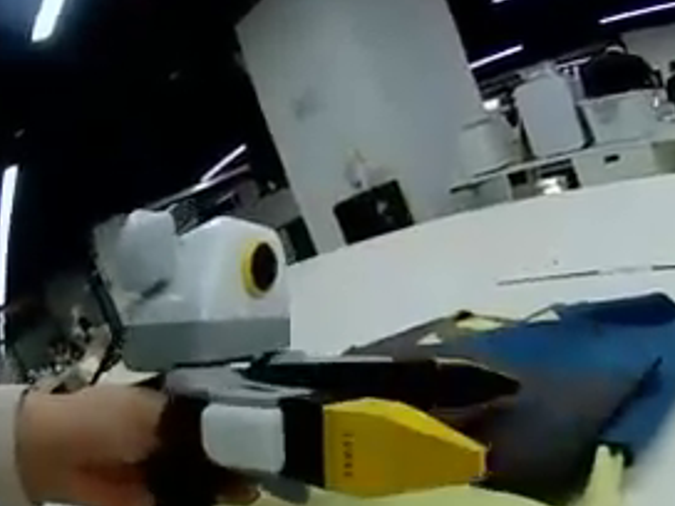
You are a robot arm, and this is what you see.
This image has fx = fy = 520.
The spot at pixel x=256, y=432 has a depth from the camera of 0.15 m.
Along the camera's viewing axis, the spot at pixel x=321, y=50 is 3.15 m out.
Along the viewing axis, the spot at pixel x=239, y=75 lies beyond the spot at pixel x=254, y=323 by 3.68 m.
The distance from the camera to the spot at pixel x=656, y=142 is 2.00 m.
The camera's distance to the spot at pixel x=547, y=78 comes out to 2.29 m.
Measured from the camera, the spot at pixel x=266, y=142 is 3.87 m away.
